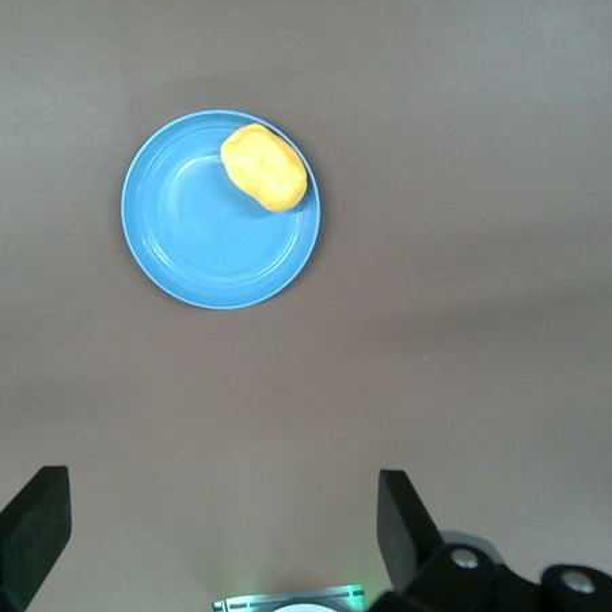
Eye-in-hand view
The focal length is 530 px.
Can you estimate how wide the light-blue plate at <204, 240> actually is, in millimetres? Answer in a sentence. For the light-blue plate at <204, 240>, the width is 202mm.
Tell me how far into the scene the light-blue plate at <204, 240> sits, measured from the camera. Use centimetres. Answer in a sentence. The z-distance from the camera to the light-blue plate at <204, 240> is 55cm.
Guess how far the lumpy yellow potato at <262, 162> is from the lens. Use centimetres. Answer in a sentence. Relative to the camera, the lumpy yellow potato at <262, 162> sits at a depth of 48cm.
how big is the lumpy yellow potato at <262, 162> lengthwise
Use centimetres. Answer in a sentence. A ruler laid along the lumpy yellow potato at <262, 162> would read about 9cm.
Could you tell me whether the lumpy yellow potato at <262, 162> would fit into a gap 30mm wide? No.
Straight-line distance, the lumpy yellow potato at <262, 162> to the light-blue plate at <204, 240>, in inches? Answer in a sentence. The Euclidean distance from the lumpy yellow potato at <262, 162> to the light-blue plate at <204, 240> measures 4in.
